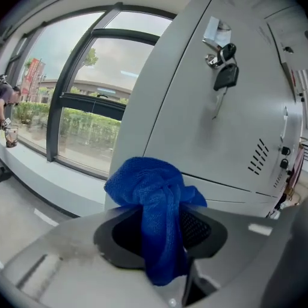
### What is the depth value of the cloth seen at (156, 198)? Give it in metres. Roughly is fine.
0.09 m

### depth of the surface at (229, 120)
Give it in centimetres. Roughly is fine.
8 cm

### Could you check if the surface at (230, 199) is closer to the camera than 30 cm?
Yes

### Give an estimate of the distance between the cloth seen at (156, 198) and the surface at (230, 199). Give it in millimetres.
145 mm

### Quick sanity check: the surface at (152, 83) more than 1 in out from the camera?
Yes

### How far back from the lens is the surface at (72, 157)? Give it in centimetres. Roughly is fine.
79 cm

